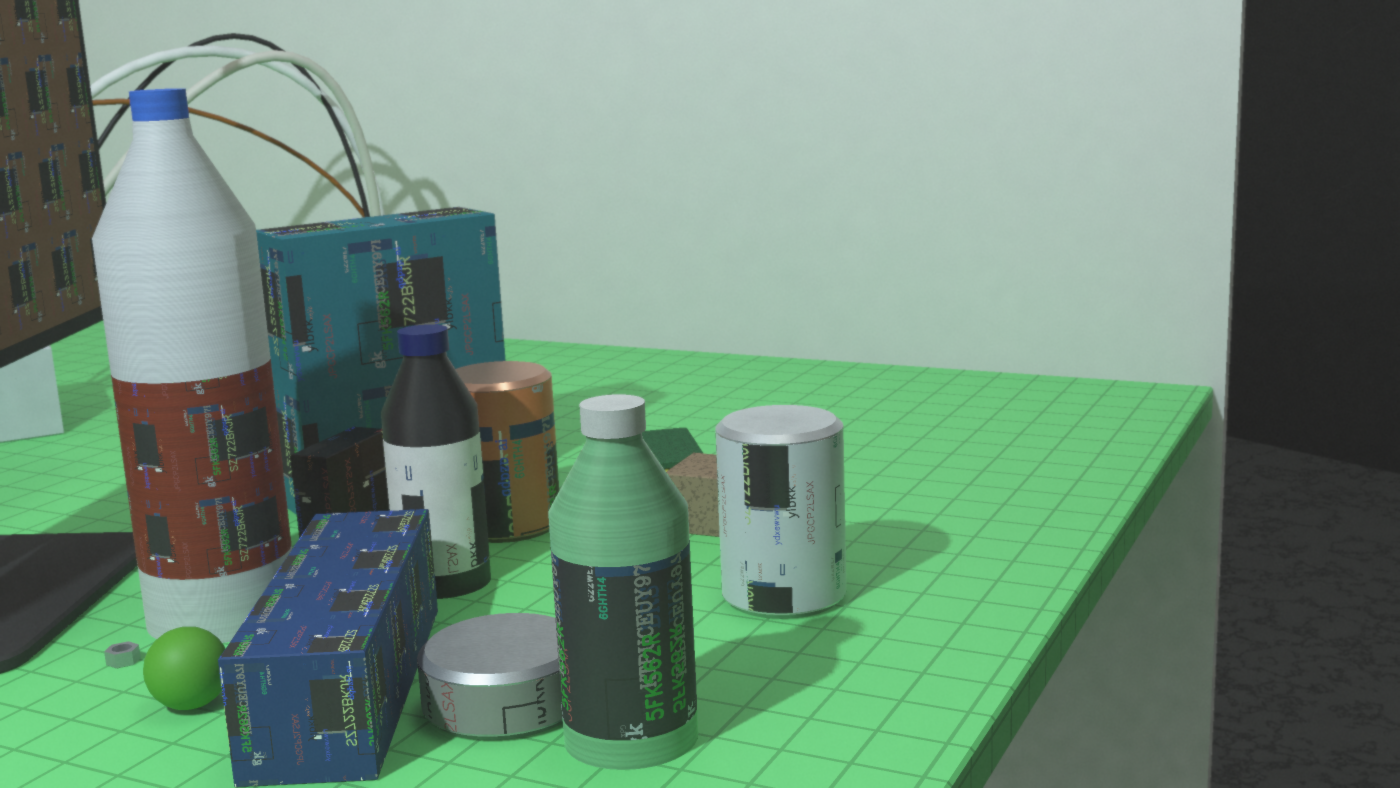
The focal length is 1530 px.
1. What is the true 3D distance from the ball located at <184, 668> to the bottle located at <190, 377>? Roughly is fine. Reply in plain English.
The segment joining the ball located at <184, 668> and the bottle located at <190, 377> has a length of 16 centimetres.
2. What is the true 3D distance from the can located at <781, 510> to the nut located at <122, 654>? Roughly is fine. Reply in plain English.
The segment joining the can located at <781, 510> and the nut located at <122, 654> has a length of 38 centimetres.
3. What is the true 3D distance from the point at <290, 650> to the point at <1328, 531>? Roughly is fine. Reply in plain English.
The segment joining the point at <290, 650> and the point at <1328, 531> has a length of 331 centimetres.
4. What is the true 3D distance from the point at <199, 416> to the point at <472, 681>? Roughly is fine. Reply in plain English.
The segment joining the point at <199, 416> and the point at <472, 681> has a length of 24 centimetres.
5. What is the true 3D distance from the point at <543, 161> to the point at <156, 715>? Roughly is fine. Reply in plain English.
The segment joining the point at <543, 161> and the point at <156, 715> has a length of 92 centimetres.
